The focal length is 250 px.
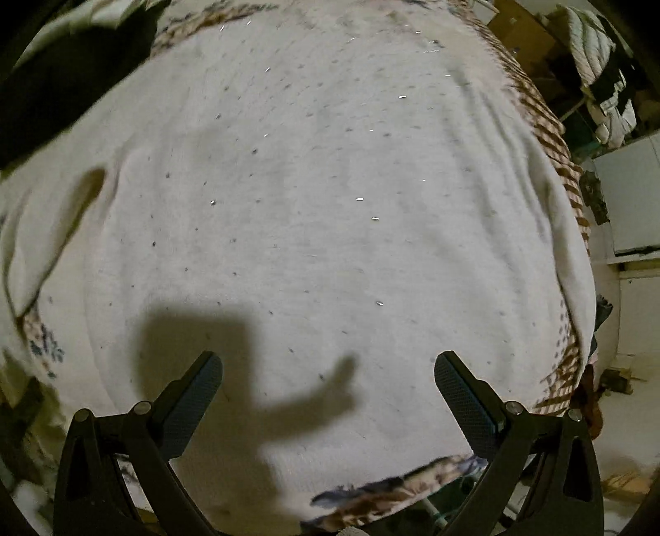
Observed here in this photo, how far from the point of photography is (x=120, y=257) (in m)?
0.16

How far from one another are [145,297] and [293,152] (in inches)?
6.92

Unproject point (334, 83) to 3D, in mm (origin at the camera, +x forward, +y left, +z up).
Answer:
(205, -7, 203)

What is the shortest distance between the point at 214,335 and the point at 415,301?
0.572 ft

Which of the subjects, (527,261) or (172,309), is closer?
(172,309)

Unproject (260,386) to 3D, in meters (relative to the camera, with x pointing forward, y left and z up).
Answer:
(0.191, 0.055, -0.088)

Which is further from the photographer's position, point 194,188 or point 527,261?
point 527,261

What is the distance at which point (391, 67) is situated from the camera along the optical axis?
0.716ft

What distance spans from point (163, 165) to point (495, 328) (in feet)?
1.23

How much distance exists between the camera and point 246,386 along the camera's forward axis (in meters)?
0.19

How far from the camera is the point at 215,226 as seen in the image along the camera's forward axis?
0.604ft

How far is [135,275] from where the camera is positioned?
168 millimetres

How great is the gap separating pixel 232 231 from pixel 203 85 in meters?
0.17

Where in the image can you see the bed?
(371, 501)

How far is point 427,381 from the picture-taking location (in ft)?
0.72

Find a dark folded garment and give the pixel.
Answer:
[62,91]

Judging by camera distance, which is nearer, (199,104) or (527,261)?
(199,104)

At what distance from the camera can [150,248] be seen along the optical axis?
0.17m

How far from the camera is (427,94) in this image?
228 mm
